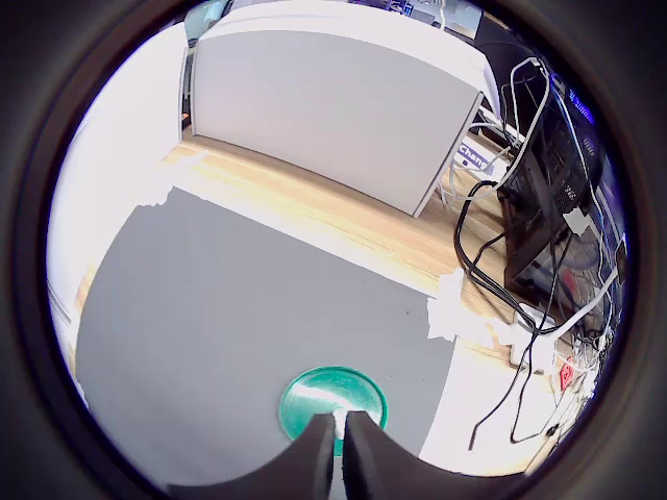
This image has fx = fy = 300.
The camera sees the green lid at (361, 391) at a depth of 215 millimeters.
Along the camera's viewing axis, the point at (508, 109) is 254 millimeters out.
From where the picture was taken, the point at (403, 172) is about 289 millimeters away.
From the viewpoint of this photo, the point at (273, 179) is 324 millimeters away.
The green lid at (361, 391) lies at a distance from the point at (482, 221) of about 284 millimeters.
